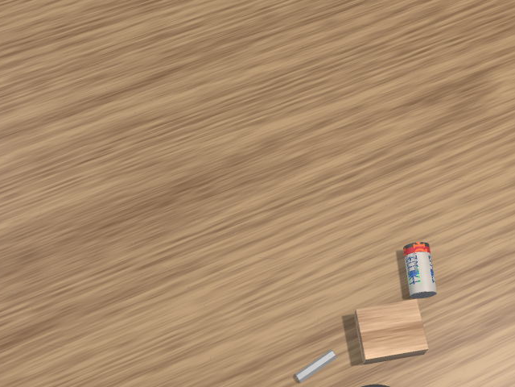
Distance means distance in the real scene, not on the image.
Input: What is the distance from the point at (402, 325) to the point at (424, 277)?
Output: 2.1 inches
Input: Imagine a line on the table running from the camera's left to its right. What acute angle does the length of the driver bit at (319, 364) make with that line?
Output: 32 deg
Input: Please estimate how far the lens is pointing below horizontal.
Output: 66 deg
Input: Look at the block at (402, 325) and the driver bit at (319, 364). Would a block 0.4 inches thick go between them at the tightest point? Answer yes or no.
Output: Yes
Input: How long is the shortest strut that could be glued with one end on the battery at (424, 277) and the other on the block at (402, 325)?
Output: 0.3 inches
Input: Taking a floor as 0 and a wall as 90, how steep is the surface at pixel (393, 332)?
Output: 0 deg
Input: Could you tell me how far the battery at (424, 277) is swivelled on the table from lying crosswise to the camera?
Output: 87 deg
